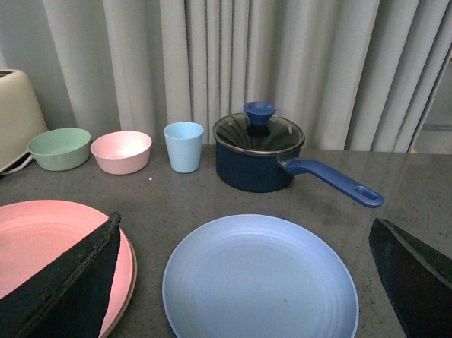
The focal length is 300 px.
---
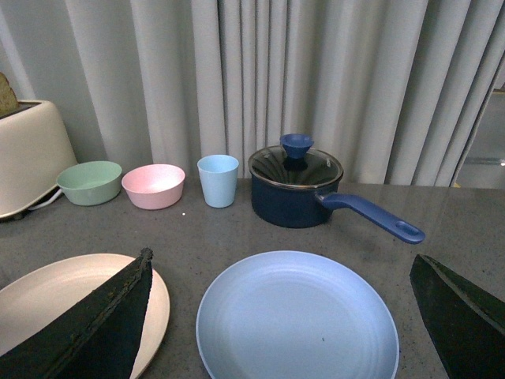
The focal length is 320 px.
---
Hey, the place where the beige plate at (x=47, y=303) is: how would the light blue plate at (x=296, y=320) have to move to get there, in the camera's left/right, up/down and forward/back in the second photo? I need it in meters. Left by 0.311 meters / up by 0.016 meters / forward by 0.008 meters
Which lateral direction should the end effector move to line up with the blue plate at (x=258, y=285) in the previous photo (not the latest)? Right
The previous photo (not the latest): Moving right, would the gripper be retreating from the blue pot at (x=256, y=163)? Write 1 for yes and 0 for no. 0
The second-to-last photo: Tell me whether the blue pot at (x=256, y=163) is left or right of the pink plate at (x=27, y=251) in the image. Right
